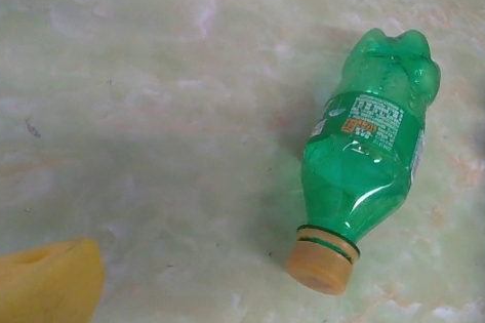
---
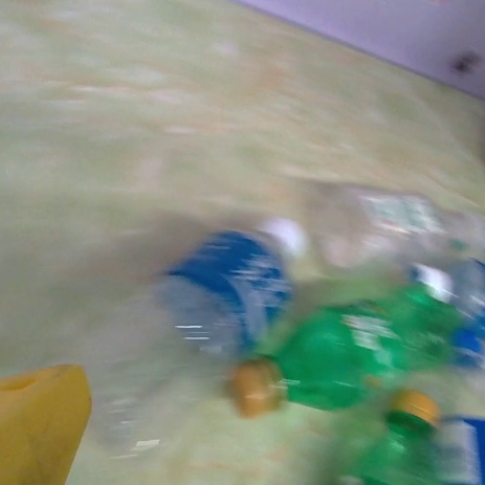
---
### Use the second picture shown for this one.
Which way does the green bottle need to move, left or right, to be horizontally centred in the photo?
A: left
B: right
A

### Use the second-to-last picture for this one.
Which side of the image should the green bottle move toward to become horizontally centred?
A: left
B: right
A

